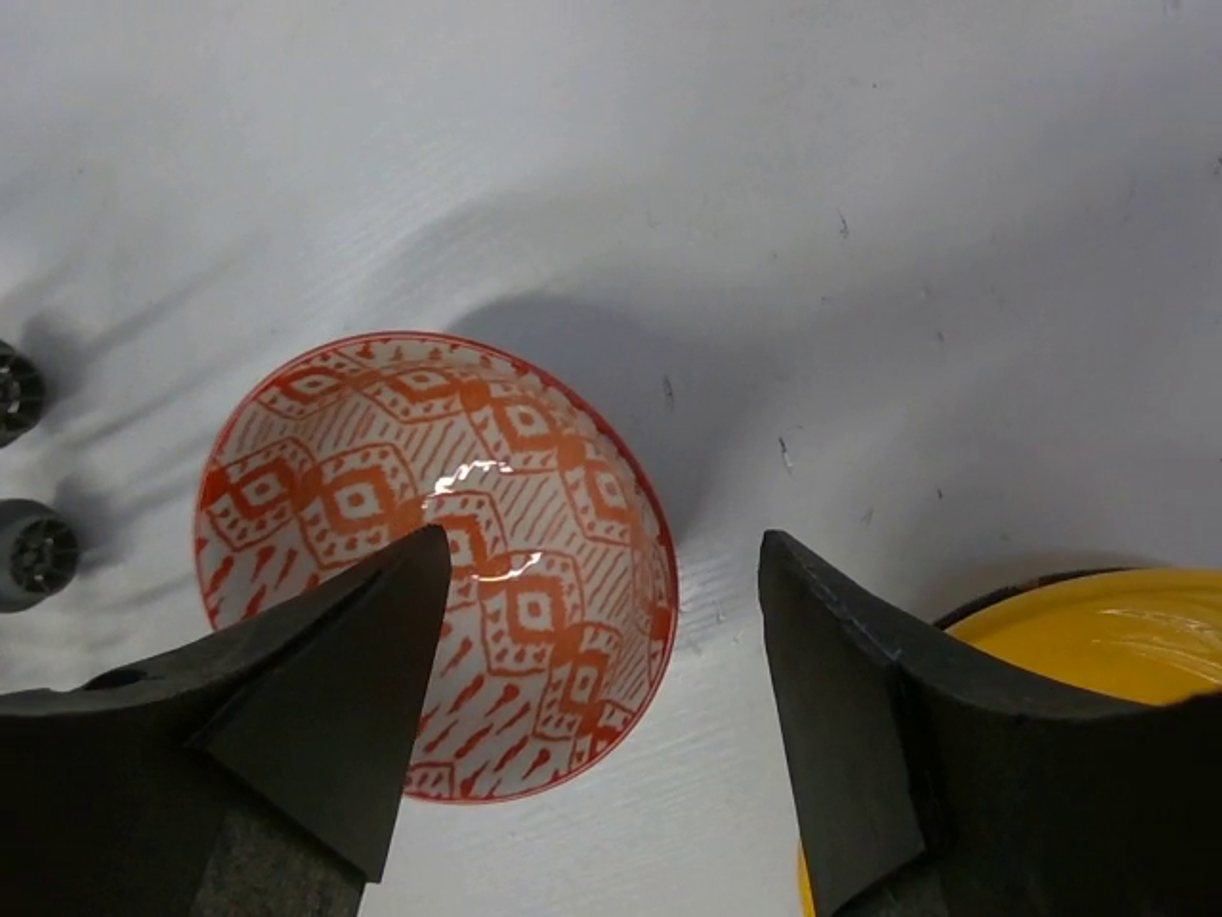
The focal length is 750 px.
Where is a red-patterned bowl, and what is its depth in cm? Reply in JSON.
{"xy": [506, 505], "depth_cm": 21.5}
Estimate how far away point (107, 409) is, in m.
0.238
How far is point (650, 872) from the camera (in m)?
0.248
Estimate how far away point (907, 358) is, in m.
0.197
